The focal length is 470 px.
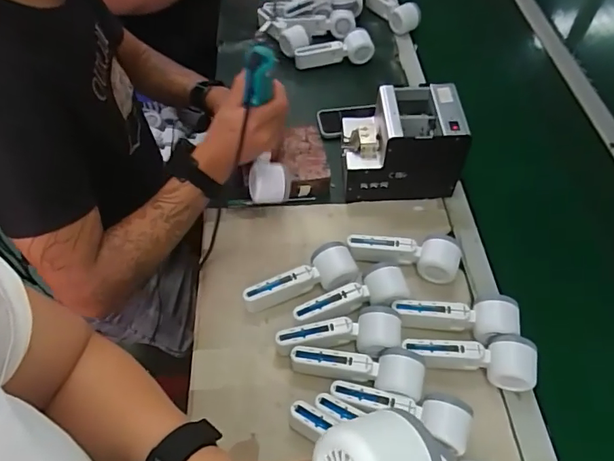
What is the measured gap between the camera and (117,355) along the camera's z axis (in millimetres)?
385

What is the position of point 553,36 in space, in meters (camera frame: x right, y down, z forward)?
(0.572, -0.449, 1.095)

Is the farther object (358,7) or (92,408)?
(358,7)

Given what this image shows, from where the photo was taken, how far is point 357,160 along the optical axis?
74.5cm

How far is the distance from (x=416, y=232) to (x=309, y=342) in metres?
0.257

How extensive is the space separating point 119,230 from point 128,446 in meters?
0.326

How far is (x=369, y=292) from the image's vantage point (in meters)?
0.661

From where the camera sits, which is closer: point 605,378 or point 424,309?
point 424,309

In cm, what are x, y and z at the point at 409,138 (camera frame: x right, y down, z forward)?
(14.9, -13.4, 68.6)

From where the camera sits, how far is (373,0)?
3.529ft

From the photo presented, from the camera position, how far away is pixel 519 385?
58.2cm

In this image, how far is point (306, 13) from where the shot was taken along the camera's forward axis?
1.026 metres

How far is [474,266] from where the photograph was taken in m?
0.743

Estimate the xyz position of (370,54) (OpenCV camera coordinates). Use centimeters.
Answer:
(13.0, -36.1, 96.8)

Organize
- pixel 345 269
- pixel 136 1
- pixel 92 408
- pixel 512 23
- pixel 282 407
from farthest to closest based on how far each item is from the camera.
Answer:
pixel 512 23, pixel 136 1, pixel 345 269, pixel 282 407, pixel 92 408

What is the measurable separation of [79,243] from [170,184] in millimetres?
130

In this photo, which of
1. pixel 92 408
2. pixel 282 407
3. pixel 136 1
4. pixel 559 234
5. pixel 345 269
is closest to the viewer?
pixel 92 408

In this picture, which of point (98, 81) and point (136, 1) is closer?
point (98, 81)

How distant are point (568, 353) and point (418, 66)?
0.678 m

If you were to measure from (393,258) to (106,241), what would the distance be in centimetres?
39.6

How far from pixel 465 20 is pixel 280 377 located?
3.844ft

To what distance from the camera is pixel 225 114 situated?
588 mm

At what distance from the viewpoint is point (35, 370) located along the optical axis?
327 mm
